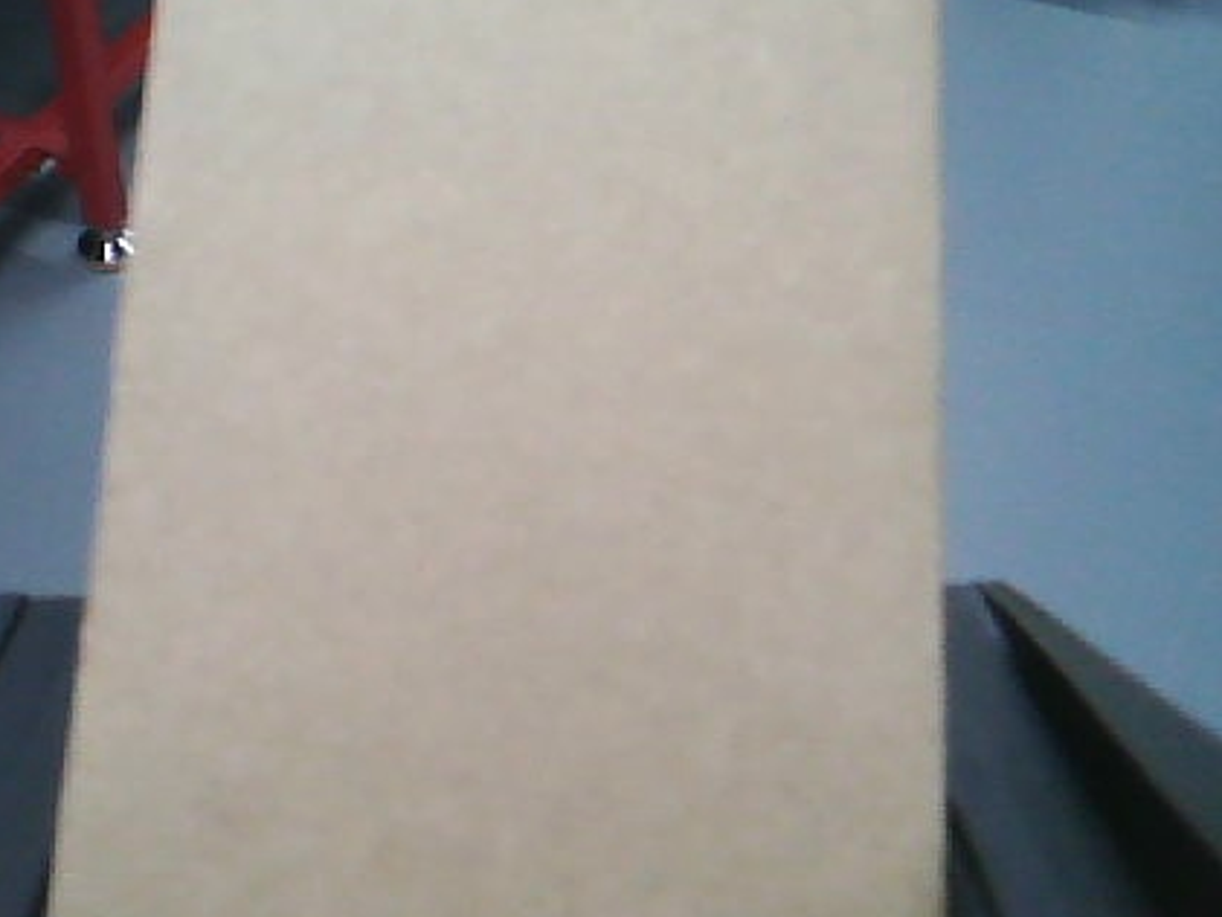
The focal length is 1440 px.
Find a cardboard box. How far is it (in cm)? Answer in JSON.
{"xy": [529, 309], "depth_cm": 8.1}
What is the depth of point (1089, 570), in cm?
108.8
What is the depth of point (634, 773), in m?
0.076
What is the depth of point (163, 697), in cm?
7.7
